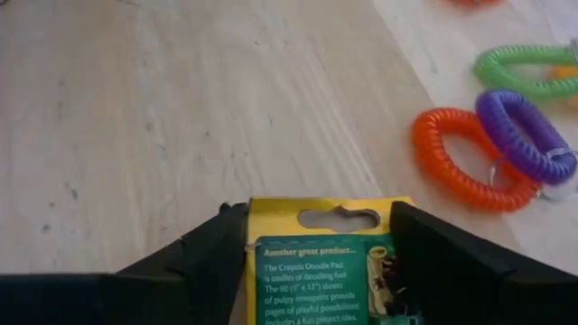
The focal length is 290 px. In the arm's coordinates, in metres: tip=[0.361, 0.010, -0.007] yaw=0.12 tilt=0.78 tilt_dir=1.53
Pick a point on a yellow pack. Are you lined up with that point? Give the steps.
Yellow pack: pixel (320, 270)
Spot straight below the gripper: (318, 213)
Error right in the image ≈ -0.004 m
Error up in the image ≈ -0.021 m
Image right, in the arm's axes = (cos(yaw), sin(yaw)) = (cos(0.12), sin(0.12)) = (0.993, 0.120)
Image up, in the arm's axes = (-sin(yaw), cos(yaw)) = (-0.120, 0.993)
Move = error right · image right + error up · image up = -0.004 · (0.993, 0.120) + (-0.021) · (-0.120, 0.993) = (-0.001, -0.021) m
Target = tip + move = (0.361, 0.010) + (-0.001, -0.021) = (0.360, -0.011) m
Length of the move = √((-0.001)² + (-0.021)²) = 0.021 m
Lined up (within 0.02 m)? 0.021 ≥ 0.02, so no
